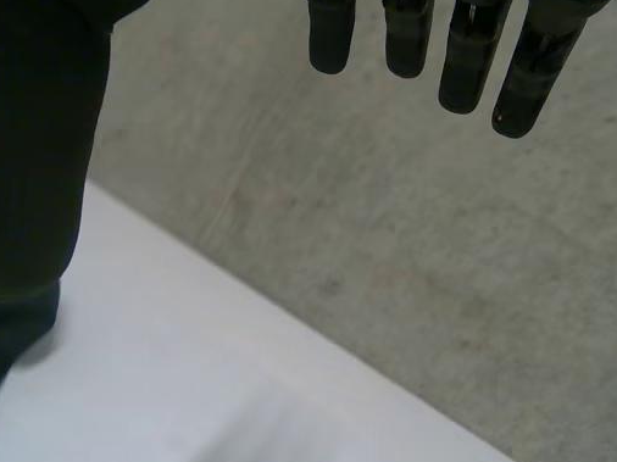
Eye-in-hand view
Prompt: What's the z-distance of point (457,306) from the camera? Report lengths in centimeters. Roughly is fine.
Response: Maybe 66 cm.

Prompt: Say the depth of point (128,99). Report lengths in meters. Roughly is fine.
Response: 0.77 m or so.

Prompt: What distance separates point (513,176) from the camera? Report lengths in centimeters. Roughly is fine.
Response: About 62 cm from the camera.

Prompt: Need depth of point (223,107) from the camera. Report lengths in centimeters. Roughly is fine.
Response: Roughly 72 cm from the viewpoint.

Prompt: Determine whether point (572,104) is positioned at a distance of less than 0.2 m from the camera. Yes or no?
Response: No

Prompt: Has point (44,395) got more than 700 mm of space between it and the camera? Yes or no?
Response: No

